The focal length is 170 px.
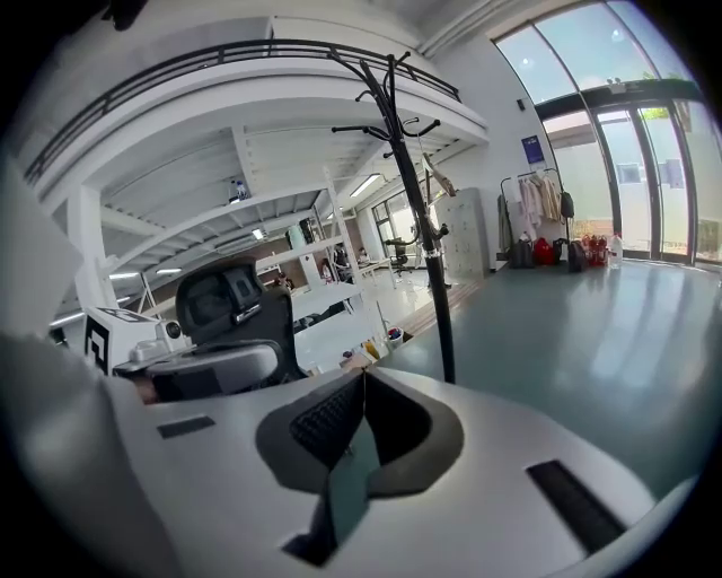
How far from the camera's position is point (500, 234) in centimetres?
265.2

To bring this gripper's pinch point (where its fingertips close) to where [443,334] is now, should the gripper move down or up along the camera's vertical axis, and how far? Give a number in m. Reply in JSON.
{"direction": "down", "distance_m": 0.136}

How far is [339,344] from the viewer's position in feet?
4.768

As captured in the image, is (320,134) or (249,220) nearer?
(249,220)

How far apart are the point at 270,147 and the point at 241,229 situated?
1.311 m

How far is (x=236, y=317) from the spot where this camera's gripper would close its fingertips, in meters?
0.485

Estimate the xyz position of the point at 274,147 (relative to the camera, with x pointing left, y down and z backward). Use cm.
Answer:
(117.3, -186.1, -177.0)

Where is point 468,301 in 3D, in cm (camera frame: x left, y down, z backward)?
(-150.7, 23.1, -217.4)

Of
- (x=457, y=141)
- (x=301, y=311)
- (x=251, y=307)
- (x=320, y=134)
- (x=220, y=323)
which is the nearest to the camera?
(x=220, y=323)

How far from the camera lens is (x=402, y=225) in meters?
4.943

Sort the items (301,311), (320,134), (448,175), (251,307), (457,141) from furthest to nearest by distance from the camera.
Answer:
(448,175)
(457,141)
(320,134)
(301,311)
(251,307)

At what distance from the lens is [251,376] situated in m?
0.097

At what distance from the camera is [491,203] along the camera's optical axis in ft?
8.892

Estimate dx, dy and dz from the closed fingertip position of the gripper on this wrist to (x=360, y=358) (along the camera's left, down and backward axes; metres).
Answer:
(0.009, 0.700, -1.577)

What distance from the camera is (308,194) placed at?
4.328 feet

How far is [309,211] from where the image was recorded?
5.712ft

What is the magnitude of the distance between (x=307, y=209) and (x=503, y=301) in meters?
2.576

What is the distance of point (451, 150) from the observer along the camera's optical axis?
285.5 cm

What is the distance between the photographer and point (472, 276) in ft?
10.932

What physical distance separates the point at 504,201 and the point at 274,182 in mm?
4230

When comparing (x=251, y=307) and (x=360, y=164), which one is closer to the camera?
(x=251, y=307)

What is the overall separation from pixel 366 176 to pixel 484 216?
2636 mm

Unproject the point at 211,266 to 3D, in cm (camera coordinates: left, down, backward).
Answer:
(42.9, -5.3, -39.2)

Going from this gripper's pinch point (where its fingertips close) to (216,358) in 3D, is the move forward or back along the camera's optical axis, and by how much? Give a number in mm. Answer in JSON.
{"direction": "back", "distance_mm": 22}

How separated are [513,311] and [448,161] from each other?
11.390 feet

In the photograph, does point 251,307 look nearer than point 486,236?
Yes

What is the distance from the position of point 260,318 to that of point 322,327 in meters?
1.322
